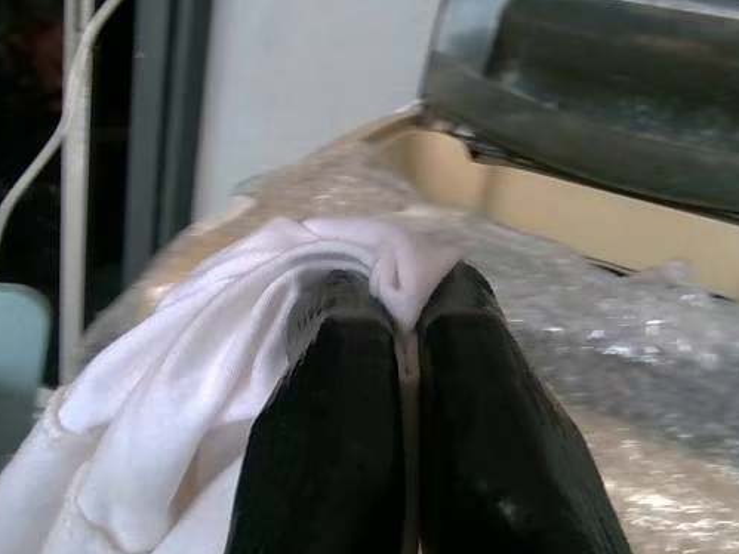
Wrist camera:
Q: Work out how far the point at (182, 86) is from the camera's viewpoint.
A: 0.765 m
Q: camera to the point at (667, 42) distance pls
A: 0.514 m
Q: what depth is the point at (569, 68) at
A: 0.538 m
Q: For the log: distance between the point at (397, 283) and the point at (405, 141)?
A: 0.434 m
Q: Guess how far the point at (179, 348) is from the lens.
A: 0.099 m
Q: Estimate the distance that separates the point at (154, 448) and the point at (182, 86).
A: 0.750 m
